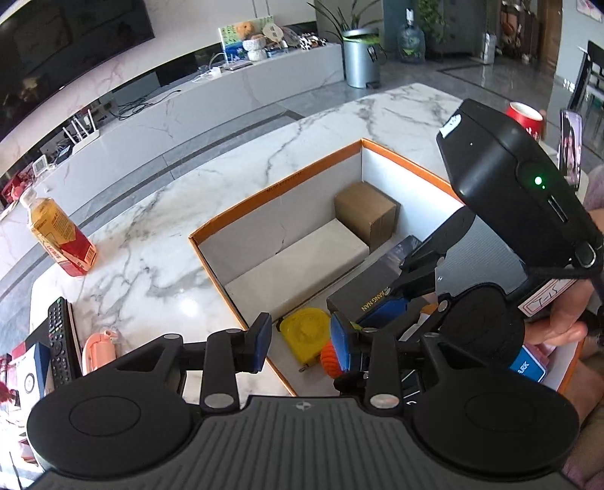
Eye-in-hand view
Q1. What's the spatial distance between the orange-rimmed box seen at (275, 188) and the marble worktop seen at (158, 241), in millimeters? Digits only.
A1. 252

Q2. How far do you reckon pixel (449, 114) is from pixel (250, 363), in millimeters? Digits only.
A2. 707

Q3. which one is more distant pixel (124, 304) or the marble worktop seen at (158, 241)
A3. marble worktop seen at (158, 241)

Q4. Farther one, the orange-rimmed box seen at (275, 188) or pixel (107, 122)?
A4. pixel (107, 122)

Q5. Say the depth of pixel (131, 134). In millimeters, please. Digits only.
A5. 1277

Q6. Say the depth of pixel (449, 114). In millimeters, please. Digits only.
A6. 563

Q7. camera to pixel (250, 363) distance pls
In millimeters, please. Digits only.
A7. 99

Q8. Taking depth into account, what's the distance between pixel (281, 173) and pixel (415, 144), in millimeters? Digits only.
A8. 265

